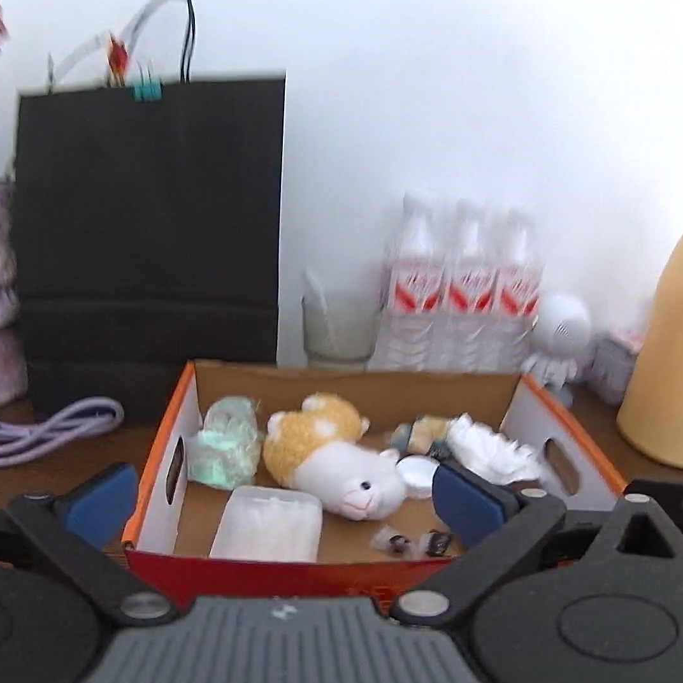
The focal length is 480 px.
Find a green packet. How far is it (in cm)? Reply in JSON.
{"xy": [224, 441], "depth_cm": 34.7}
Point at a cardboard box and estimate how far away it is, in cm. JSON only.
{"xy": [164, 432], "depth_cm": 32.2}
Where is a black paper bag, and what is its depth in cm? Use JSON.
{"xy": [147, 222], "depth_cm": 38.5}
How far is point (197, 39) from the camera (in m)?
0.41
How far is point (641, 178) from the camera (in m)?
0.47
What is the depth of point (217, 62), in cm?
42.2
